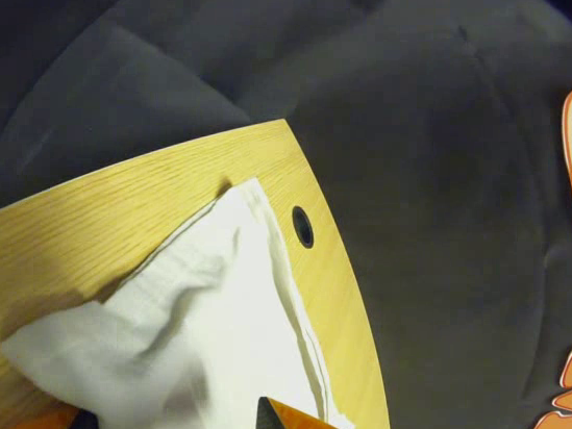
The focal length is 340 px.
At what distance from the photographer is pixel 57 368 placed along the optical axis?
0.095 metres

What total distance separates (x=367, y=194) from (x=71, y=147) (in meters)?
0.418

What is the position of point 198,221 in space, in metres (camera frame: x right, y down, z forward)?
(-0.060, 0.005, 0.224)

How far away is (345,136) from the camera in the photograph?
458 millimetres

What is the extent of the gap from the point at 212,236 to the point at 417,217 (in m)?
0.339

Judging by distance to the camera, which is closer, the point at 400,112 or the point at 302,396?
the point at 302,396

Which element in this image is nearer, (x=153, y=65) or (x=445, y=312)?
(x=153, y=65)

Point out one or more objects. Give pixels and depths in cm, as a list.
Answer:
- trousers (194, 360): 15.9 cm

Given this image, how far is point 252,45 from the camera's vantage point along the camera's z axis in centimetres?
35.8

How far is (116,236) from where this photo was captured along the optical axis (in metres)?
0.163

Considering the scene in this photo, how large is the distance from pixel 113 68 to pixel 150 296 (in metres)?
0.317

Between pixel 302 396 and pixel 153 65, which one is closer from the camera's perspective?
pixel 302 396

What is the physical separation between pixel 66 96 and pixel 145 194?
25.6cm

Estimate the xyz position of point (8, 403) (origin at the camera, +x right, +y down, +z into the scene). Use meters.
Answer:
(-0.104, 0.082, 0.075)

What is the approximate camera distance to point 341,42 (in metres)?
0.362

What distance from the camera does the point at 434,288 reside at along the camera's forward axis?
1.611 feet

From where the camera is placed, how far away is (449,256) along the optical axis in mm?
463

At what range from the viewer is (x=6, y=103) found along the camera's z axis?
0.281 m
